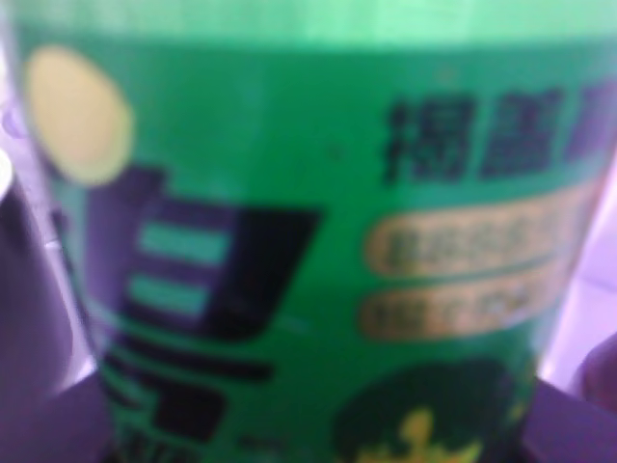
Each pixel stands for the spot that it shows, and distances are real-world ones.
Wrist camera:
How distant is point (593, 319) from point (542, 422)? 203 millimeters
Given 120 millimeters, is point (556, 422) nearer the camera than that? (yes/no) yes
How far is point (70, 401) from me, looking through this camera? 70 millimeters
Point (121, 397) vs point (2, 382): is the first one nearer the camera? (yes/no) yes
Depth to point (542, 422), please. 62 millimeters
